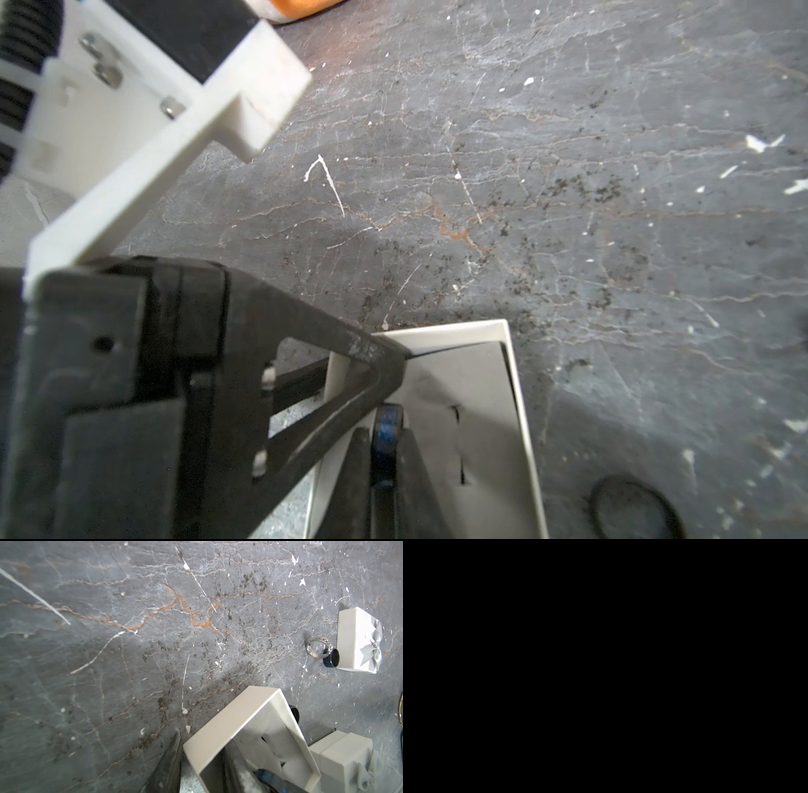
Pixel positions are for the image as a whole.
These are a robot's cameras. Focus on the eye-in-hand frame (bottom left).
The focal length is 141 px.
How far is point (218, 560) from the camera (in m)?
0.108
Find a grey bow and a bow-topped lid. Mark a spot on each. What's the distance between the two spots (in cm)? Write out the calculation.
Grey bow: at (364, 777), depth ≈ 13.6 cm
Bow-topped lid: at (359, 641), depth ≈ 17.1 cm
Offset across the image ≈ 13.2 cm
Depth offset = 17.1 - 13.6 = 3.5 cm
Total distance = √(offset across the image² + depth offset²) = √(13.2² + 3.5²) = 13.7 cm
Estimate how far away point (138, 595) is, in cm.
8.5
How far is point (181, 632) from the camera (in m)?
0.096
